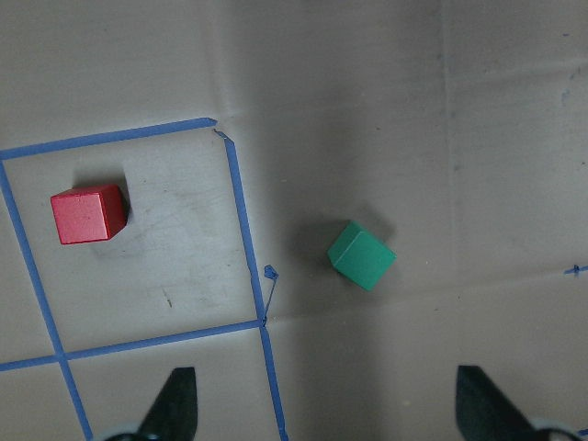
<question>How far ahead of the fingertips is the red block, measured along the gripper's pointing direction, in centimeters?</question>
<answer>25.4cm</answer>
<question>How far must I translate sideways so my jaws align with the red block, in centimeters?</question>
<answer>left by 21.4cm</answer>
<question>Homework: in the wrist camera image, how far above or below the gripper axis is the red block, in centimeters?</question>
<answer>up by 3.7cm</answer>
